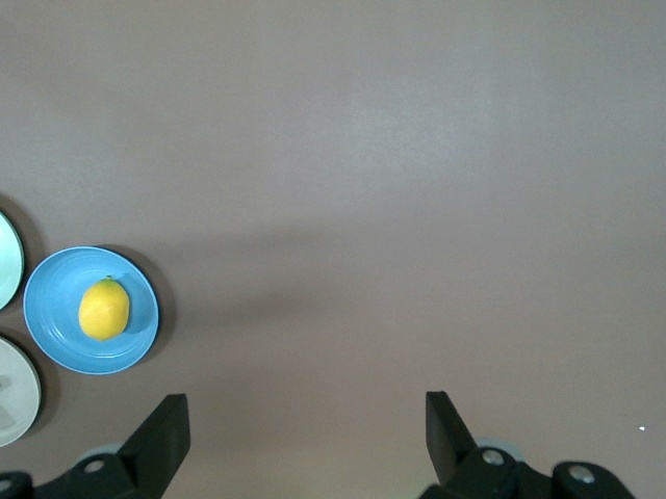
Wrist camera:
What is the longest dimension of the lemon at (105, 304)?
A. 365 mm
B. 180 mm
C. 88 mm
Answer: C
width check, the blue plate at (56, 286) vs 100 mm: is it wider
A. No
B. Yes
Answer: B
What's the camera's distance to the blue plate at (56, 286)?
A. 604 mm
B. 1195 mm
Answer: A
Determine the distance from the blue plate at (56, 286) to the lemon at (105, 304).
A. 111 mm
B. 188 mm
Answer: A
